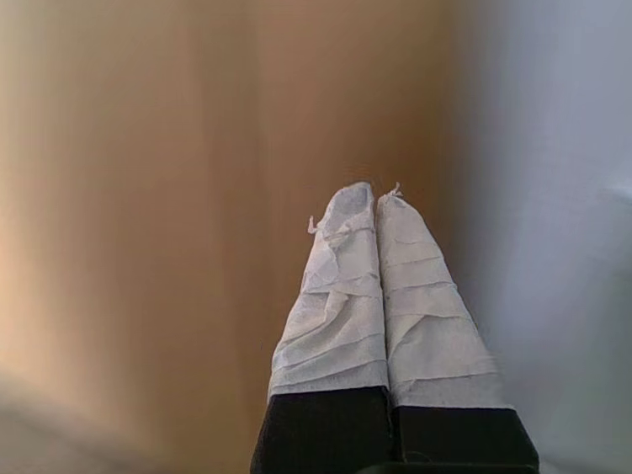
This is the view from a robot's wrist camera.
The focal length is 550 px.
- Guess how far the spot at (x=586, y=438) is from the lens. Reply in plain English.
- That's 0.822 m.
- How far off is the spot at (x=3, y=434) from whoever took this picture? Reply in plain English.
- Approximately 0.920 m.
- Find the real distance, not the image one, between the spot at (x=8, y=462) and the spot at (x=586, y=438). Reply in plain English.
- About 0.906 m, straight-line.
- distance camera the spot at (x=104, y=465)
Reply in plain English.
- Roughly 0.846 m from the viewpoint.
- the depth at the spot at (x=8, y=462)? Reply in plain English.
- Roughly 0.890 m from the viewpoint.
